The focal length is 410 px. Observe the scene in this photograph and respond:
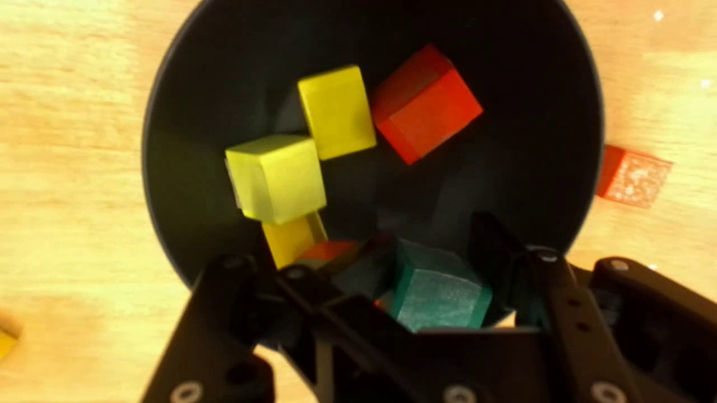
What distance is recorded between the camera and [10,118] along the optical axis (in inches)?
7.40

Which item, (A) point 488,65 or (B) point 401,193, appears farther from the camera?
(B) point 401,193

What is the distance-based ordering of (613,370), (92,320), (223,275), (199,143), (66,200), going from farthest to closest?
(92,320)
(66,200)
(199,143)
(223,275)
(613,370)

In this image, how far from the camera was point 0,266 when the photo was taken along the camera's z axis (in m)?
0.21

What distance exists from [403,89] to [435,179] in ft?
0.19

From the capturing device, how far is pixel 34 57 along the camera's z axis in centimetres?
18.1

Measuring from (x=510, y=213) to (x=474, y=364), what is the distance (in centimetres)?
15.0

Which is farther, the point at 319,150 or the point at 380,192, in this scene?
the point at 380,192

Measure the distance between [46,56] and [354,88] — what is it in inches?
5.36

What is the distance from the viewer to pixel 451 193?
0.740 feet

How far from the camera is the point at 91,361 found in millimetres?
238

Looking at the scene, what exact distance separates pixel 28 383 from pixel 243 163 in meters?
0.19

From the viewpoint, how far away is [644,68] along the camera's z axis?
219 millimetres

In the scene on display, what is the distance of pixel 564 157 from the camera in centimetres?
18.7

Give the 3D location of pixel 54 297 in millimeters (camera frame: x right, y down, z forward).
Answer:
(-165, 50, 221)

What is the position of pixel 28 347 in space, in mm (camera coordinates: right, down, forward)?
(-186, 80, 230)

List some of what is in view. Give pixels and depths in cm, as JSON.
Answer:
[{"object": "darker yellow block", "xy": [338, 115], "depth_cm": 18.9}, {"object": "red block", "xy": [428, 111], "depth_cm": 18.4}, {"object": "green block", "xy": [442, 300], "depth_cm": 15.0}, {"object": "pale yellow block", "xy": [294, 181], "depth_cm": 18.1}]

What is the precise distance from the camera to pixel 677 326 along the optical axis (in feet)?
0.33
